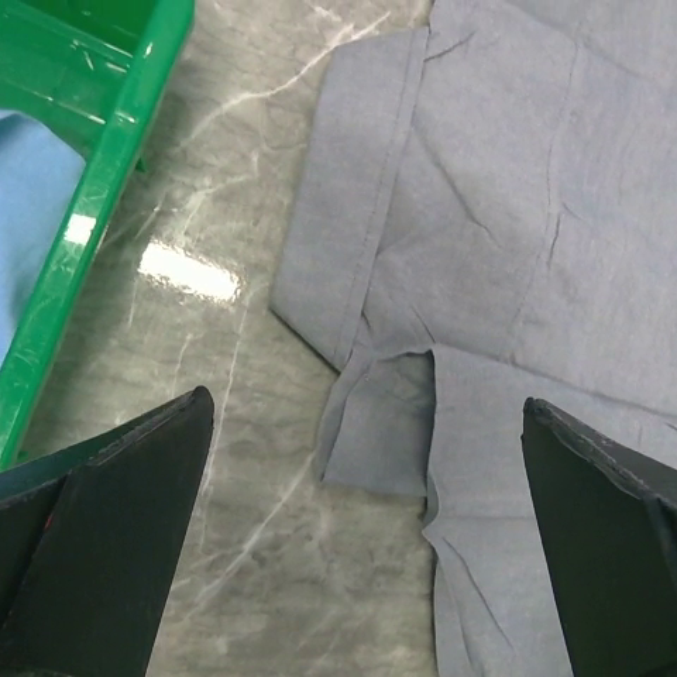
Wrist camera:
Looking at the image, the green bin located at column 83, row 66 is positioned relative to the cloth located at column 9, row 175 in this vertical direction: up.
Horizontal direction the green bin located at column 83, row 66 must be moved in the image to align with the gripper: right.
The gripper is, relative to the cloth located at column 9, row 175 in this image, on the right.
